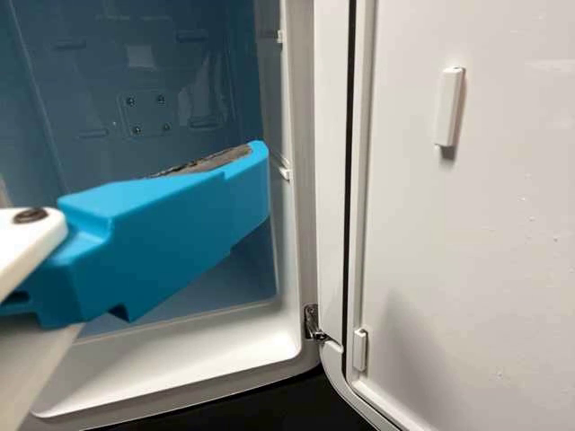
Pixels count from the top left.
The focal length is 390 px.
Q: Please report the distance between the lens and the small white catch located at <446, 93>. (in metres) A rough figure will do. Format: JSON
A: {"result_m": 0.18}
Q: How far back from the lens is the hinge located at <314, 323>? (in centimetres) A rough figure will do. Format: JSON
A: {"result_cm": 32}
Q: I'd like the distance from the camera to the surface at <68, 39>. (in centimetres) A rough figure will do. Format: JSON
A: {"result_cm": 37}
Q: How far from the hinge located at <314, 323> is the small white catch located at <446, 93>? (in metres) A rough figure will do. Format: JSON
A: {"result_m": 0.21}
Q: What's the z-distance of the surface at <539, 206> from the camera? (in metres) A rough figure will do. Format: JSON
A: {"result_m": 0.16}
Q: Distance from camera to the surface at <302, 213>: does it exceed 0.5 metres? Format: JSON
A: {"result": false}
